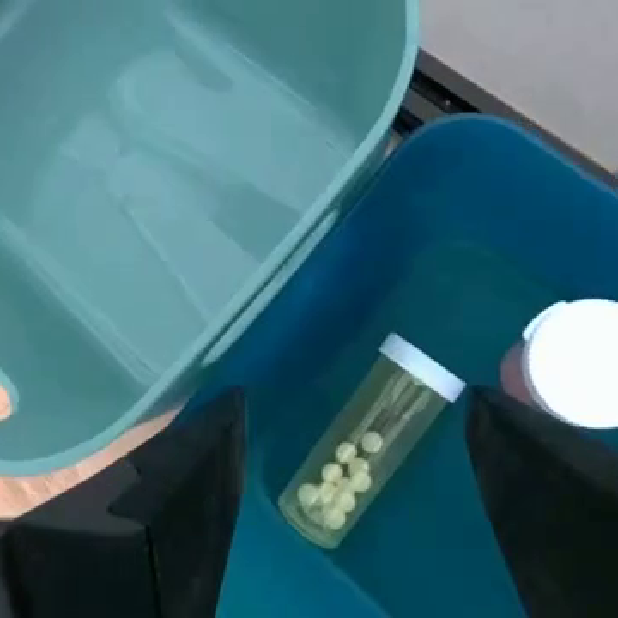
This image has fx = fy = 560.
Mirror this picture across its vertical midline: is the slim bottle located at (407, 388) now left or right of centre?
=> Left.
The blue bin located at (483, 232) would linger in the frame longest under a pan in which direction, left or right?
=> Right.
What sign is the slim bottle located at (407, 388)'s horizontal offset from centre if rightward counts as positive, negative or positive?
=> Positive.
